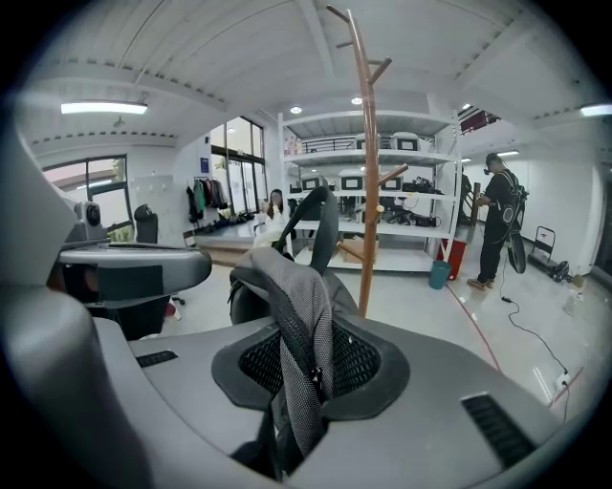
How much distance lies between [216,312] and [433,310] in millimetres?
2088

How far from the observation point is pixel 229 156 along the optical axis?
4.38 m

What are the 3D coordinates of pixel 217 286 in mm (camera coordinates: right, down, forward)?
(-1228, 547, 1634)

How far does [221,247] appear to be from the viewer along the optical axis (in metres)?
2.55

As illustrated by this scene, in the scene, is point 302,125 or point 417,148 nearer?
point 417,148

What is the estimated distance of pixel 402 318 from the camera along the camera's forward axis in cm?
104.9

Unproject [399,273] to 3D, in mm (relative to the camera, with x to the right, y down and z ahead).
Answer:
(1102, 382, 1671)

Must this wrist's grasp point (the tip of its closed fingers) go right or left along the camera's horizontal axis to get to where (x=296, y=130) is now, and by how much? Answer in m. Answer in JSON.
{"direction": "left", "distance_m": 0.184}

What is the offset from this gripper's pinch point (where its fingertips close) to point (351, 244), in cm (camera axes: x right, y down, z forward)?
(43.5, -3.9, 146.7)

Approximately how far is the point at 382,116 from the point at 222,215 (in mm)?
4842

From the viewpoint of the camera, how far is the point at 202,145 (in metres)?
3.02

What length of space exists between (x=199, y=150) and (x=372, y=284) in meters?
5.07

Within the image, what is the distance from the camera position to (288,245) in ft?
5.80

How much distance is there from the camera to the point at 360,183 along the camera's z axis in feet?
4.60

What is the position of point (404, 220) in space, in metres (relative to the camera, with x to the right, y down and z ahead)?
(1.080, -0.277, 1.522)

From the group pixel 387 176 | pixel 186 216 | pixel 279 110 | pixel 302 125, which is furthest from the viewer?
pixel 279 110

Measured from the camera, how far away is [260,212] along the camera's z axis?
6.69 metres

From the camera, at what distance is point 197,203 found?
115.85 inches

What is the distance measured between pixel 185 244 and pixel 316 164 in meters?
3.50

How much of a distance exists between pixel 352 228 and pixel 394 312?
912mm

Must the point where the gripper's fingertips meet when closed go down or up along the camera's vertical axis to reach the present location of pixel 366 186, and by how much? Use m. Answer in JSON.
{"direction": "up", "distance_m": 0.196}

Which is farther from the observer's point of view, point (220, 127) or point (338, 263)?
point (220, 127)

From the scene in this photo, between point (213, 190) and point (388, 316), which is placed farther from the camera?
point (213, 190)

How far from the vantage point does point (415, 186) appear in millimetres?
1328

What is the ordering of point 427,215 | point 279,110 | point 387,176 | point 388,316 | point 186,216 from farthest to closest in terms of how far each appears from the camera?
point 279,110 > point 186,216 > point 427,215 > point 388,316 > point 387,176

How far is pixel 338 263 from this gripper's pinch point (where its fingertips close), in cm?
160.2

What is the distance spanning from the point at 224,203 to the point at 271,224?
283.8 cm
